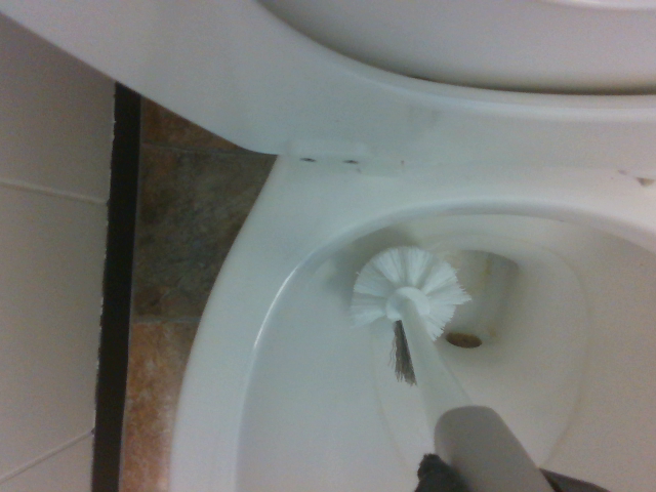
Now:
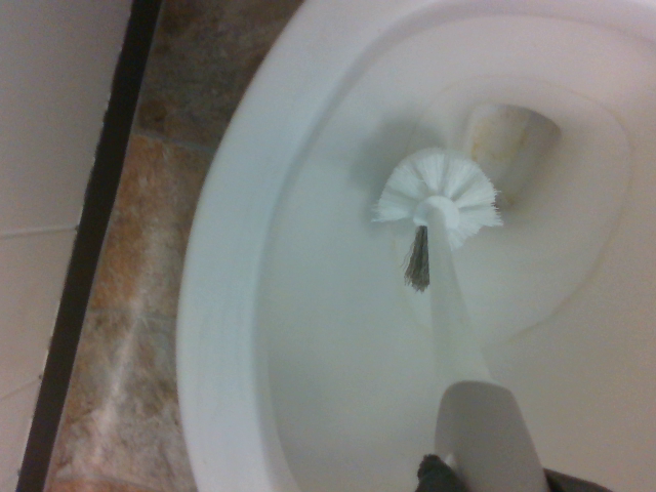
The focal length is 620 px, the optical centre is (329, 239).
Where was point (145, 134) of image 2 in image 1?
[144, 321]
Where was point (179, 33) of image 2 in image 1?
[160, 220]
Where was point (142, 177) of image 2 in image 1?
[149, 361]
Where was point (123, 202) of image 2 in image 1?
[135, 388]
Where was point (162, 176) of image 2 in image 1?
[167, 355]
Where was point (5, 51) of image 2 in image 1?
out of view
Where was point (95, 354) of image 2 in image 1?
out of view
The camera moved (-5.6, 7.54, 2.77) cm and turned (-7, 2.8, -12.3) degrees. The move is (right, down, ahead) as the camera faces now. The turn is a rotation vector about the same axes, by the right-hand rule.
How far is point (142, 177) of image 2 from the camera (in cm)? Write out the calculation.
Match in image 1: (149, 361)
Lens distortion: small
With the camera's turn undone = (149, 361) rotated by (7, -2.8, 12.3) degrees = (104, 241)
Shift in y = 241 − 177 = 64 px
Pixels from centre = 241 − 239 = 2 px
Depth = (focal length × move down − pixels from centre × move ahead) ÷ shift = (620 × 7.54 − 2 × 2.77) ÷ 64 = (4674.8 − 5.54) ÷ 64 = 4669.26 ÷ 64 = 73.0 cm
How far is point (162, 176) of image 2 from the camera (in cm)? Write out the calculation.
Match in image 1: (167, 355)
Lens distortion: small
With the camera's turn undone = (167, 355) rotated by (7, -2.8, 12.3) degrees = (123, 239)
Shift in y = 239 − 176 = 63 px
Pixels from centre = 239 − 239 = 0 px
Depth = (focal length × move down − pixels from centre × move ahead) ÷ shift = (620 × 7.54 − 0 × 2.77) ÷ 63 = (4674.8 − 0) ÷ 63 = 4674.8 ÷ 63 = 74.2 cm
